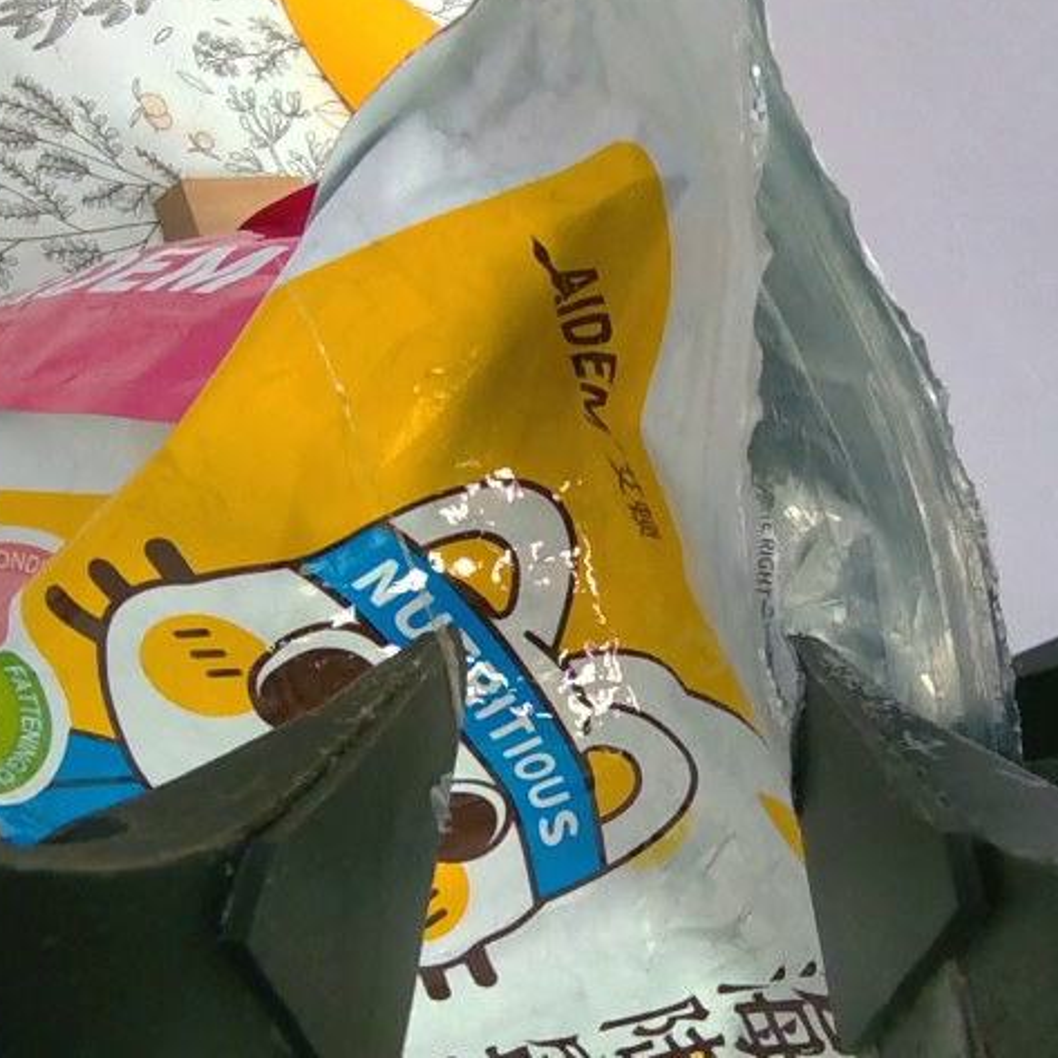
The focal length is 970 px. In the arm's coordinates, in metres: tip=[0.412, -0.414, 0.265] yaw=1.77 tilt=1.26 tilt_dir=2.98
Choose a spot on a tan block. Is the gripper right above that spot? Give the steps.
Tan block: pixel (229, 202)
Where the gripper would land: (58, 702)
Error right in the image: about 0.023 m
Error up in the image: about 0.181 m
Image right, in the arm's axes = (cos(yaw), sin(yaw)) = (cos(1.77), sin(1.77)) = (-0.198, 0.980)
Image up, in the arm's axes = (-sin(yaw), cos(yaw)) = (-0.980, -0.198)
Move = error right * image right + error up * image up = 0.023 * (-0.198, 0.980) + 0.181 * (-0.980, -0.198) = (-0.182, -0.013) m
Target = tip + move = (0.412, -0.414) + (-0.182, -0.013) = (0.230, -0.427) m
Length of the move = sqrt((-0.182)^2 + (-0.013)^2) = 0.182 m
Lined up (within 0.02 m)? 0.182 >= 0.02, so no
